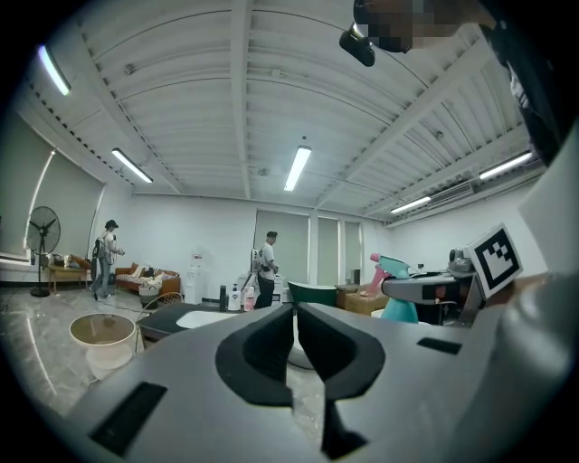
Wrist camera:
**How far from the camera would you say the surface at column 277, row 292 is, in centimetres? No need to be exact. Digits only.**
289

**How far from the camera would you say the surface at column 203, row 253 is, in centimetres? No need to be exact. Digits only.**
295

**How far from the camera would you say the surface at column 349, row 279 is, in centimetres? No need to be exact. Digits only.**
394

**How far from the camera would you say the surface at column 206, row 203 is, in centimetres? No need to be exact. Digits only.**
331

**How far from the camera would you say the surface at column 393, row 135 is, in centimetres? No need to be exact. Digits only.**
128

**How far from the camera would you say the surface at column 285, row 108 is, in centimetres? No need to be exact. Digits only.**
131

